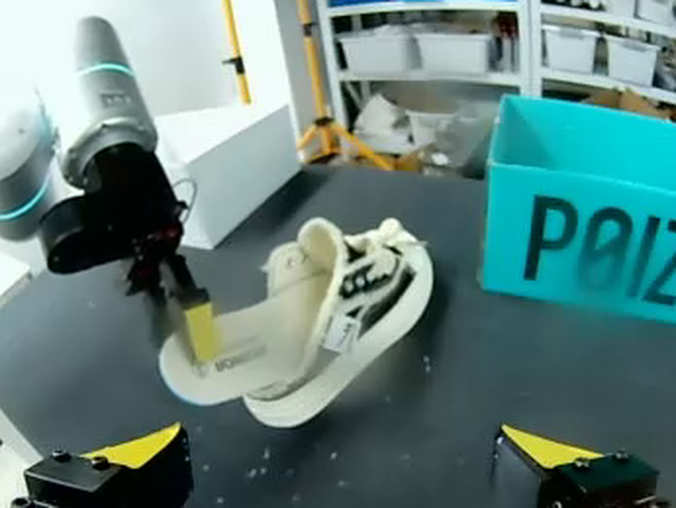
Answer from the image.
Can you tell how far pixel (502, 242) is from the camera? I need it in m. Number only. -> 0.41
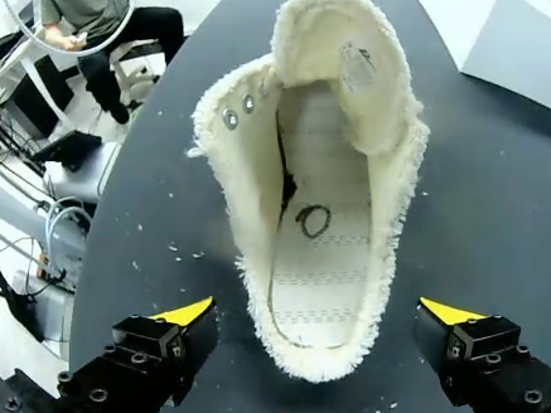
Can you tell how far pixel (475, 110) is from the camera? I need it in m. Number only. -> 0.23
